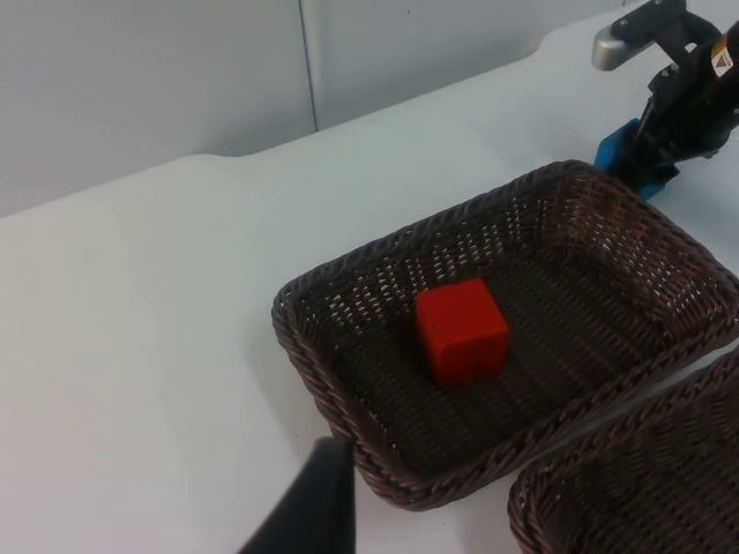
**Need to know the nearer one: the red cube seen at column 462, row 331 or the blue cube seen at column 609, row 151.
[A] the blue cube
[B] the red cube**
[B]

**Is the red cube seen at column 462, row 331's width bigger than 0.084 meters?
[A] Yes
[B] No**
[B]

